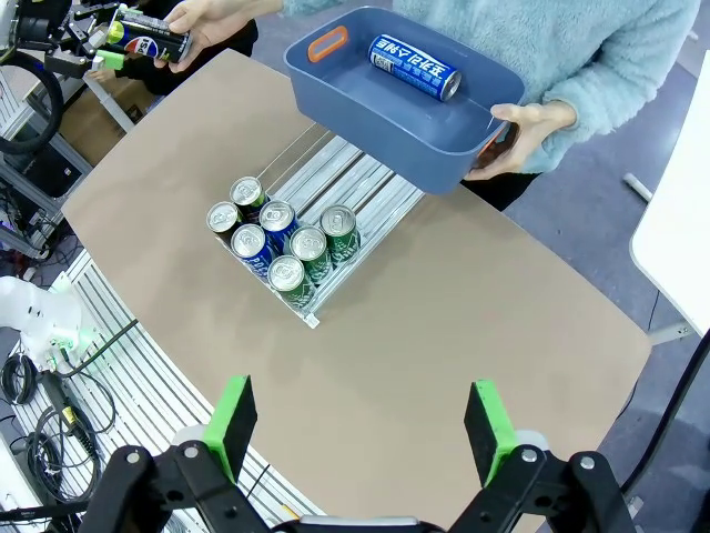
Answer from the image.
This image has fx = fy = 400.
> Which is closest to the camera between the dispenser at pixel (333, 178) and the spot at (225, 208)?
the spot at (225, 208)
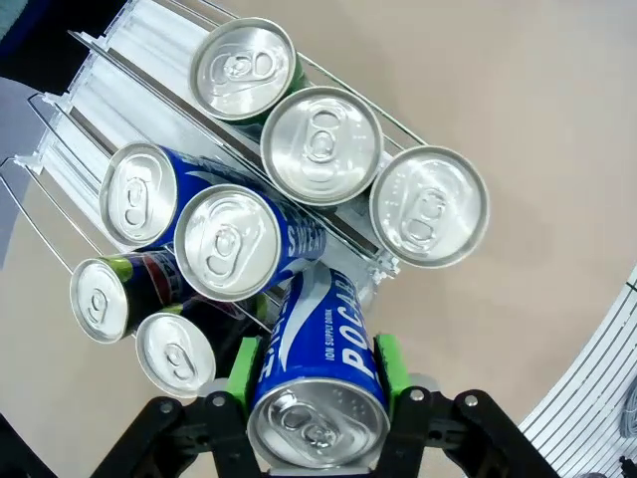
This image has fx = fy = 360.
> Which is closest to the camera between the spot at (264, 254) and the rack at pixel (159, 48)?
the spot at (264, 254)
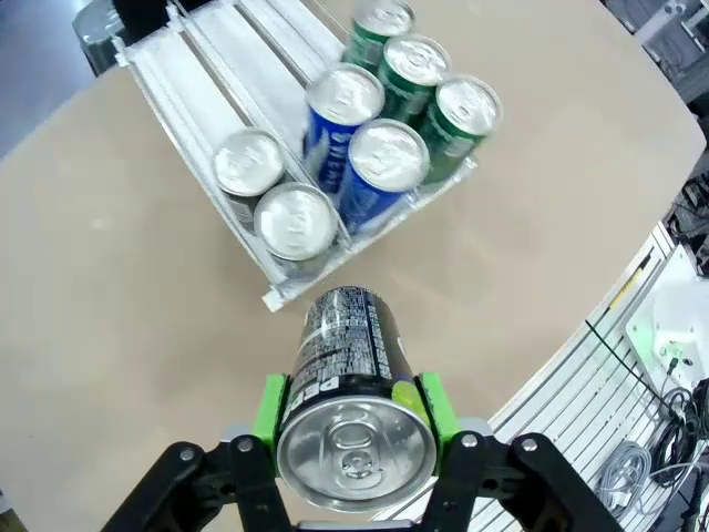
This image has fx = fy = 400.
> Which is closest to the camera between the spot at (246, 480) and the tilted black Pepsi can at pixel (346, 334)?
the spot at (246, 480)
